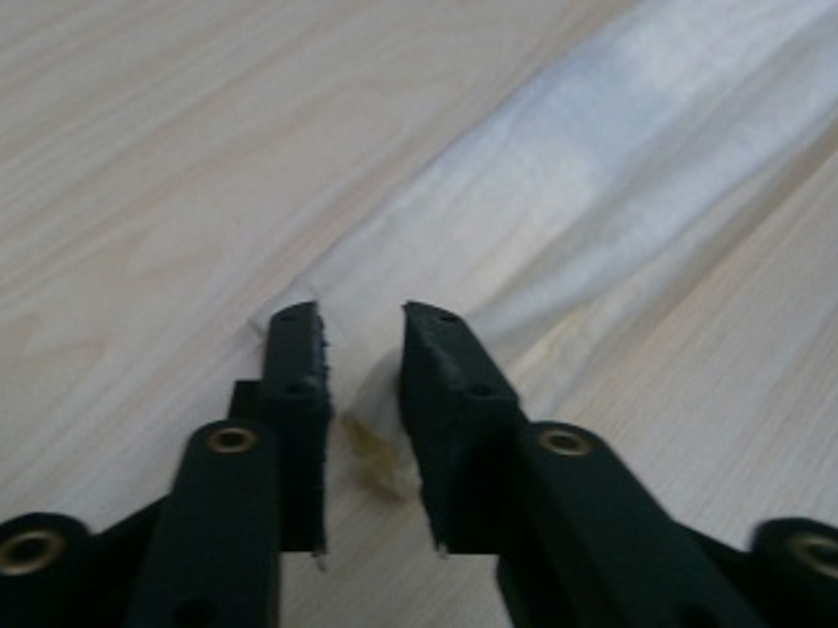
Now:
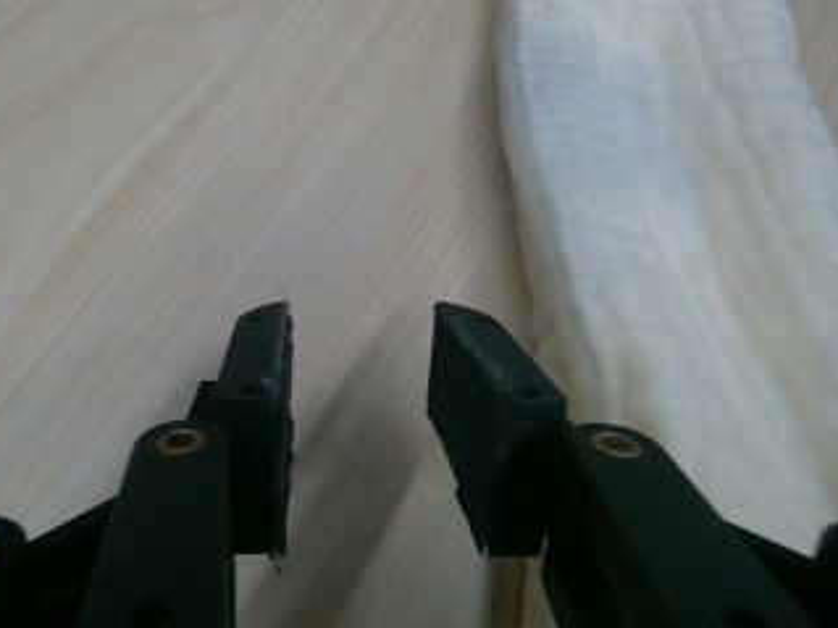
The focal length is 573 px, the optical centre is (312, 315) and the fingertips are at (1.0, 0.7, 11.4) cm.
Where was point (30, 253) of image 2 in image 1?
[234, 262]
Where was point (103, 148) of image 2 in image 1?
[303, 186]
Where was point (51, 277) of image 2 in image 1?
[249, 284]
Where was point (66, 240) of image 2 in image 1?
[265, 257]
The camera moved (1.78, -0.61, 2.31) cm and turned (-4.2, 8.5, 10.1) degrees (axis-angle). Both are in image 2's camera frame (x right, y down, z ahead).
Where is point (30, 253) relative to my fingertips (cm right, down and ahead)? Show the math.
Match in image 1: (234, 262)
Lens distortion: small
With the camera's turn undone = (234, 262) rotated by (4.2, -8.5, -10.1) degrees = (132, 240)
Shift in x = 132 - 30 = 102 px
Pixels from centre = 132 - 312 = -180 px
Depth = (focal length · move right - pixels from centre · move ahead) / shift = (573 · 1.78 - (-180) · 2.31) / 102 = (1019.94 - (-415.8)) / 102 = 1435.74 / 102 = 14.1 cm
Right of the camera = (x - centre x) · depth / focal length = (30 - 312) · 14.1 / 573 = -6.9 cm
Down from the camera = (y - centre y) · depth / focal length = (253 - 315) · 14.1 / 573 = -1.5 cm
From the fingertips = (right, down, depth) - fingertips = (-6.9, -1.5, 14.1) - (1.0, 0.7, 11.4) = (-7.9, -2.2, 2.7) cm
Between the fingers? no
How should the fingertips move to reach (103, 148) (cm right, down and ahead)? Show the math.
Match in image 1: (303, 186)
Lens distortion: small
With the camera's turn undone = (303, 186) rotated by (4.2, -8.5, -10.1) degrees = (189, 150)
Shift in x = 189 - 103 = 86 px
Pixels from centre = 189 - 312 = -123 px
Depth = (focal length · move right - pixels from centre · move ahead) / shift = (573 · 1.78 - (-123) · 2.31) / 86 = (1019.94 - (-284.13)) / 86 = 1304.07 / 86 = 15.2 cm
Right of the camera = (x - centre x) · depth / focal length = (103 - 312) · 15.2 / 573 = -5.5 cm
Down from the camera = (y - centre y) · depth / focal length = (148 - 315) · 15.2 / 573 = -4.4 cm
From the fingertips = (right, down, depth) - fingertips = (-5.5, -4.4, 15.2) - (1.0, 0.7, 11.4) = (-6.5, -5.1, 3.8) cm
Between the fingers? no
